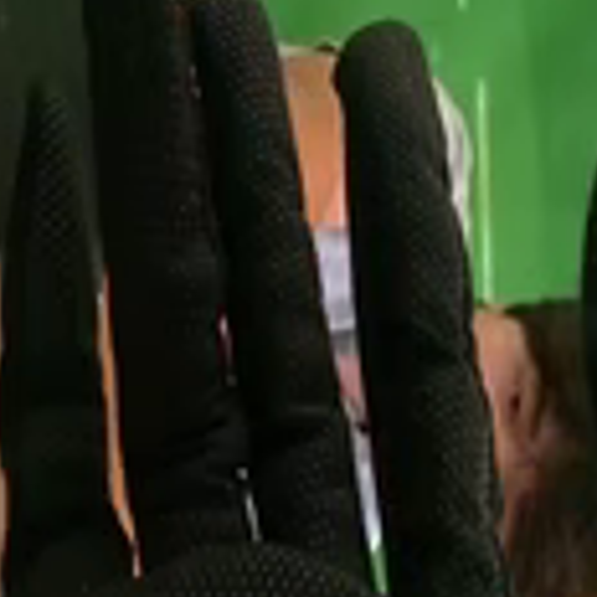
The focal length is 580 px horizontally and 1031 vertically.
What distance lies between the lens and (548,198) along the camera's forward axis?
1.362 m

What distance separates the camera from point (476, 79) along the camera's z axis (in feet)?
4.531

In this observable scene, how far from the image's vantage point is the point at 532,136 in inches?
53.97

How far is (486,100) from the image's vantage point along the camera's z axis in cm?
137.8

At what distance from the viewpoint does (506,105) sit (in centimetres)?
137.5

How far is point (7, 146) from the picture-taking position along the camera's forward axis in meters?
0.266
